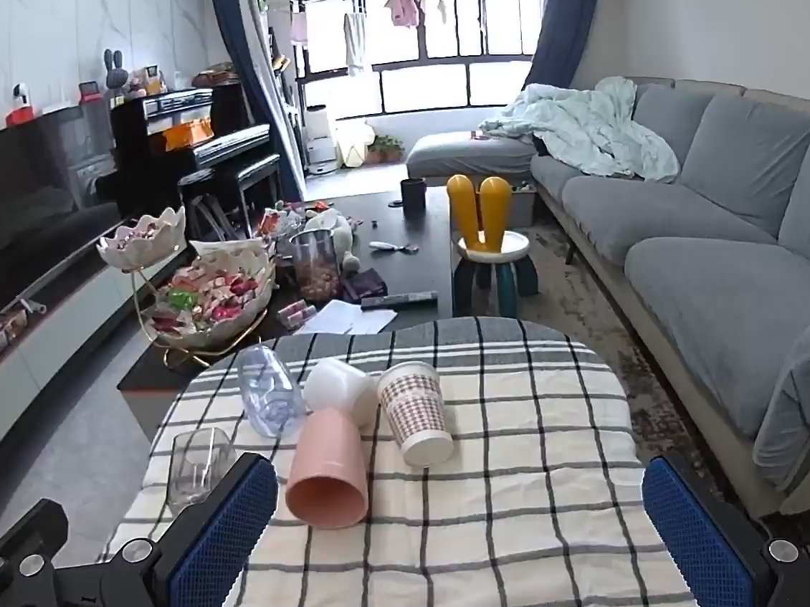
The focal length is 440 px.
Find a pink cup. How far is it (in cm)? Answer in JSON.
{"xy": [327, 489], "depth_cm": 37.1}
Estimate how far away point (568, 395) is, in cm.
48.8
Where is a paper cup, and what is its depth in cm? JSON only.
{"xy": [411, 401], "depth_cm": 41.3}
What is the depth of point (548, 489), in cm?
38.3
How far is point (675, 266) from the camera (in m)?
0.95
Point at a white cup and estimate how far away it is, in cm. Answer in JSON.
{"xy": [339, 385], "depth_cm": 44.1}
